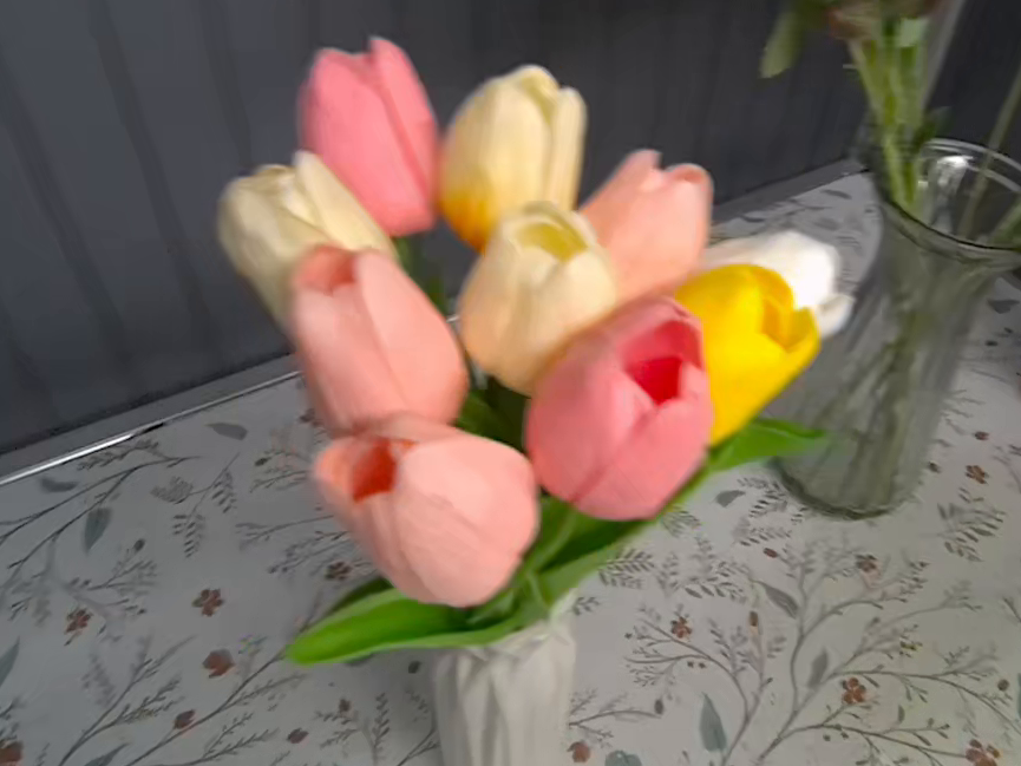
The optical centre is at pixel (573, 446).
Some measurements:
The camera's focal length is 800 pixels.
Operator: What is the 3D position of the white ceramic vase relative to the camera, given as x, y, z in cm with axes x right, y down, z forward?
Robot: (-2.7, 7.9, 29.0)
